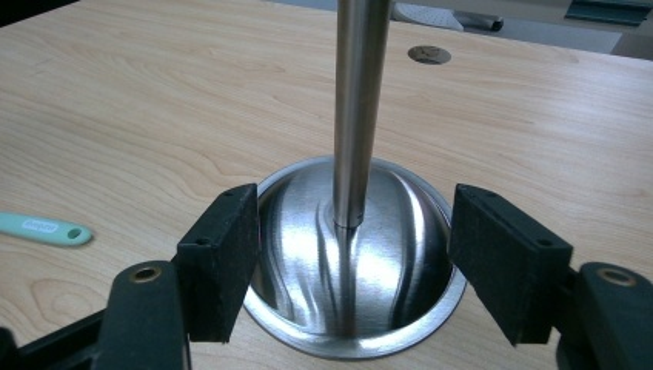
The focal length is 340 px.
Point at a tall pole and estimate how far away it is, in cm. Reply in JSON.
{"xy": [359, 74], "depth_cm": 12.6}
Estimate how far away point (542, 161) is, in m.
0.26
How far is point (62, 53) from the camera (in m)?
0.40
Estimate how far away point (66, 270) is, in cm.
19.4
